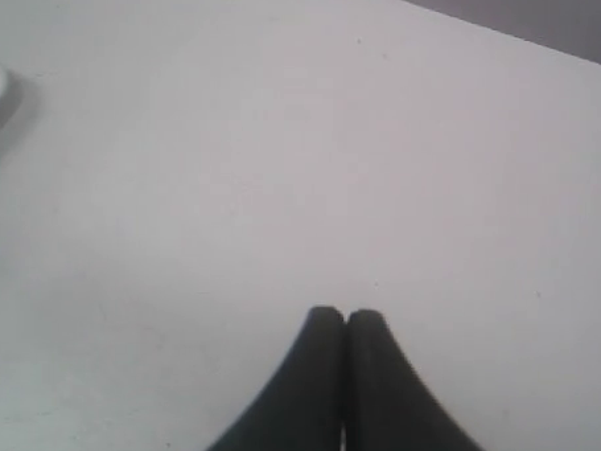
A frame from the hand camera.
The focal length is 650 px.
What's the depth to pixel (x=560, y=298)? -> 40.6 centimeters.
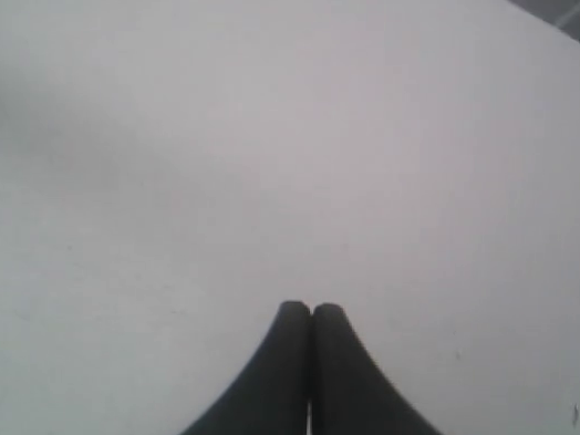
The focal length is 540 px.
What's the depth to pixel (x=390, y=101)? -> 45.0 centimeters.
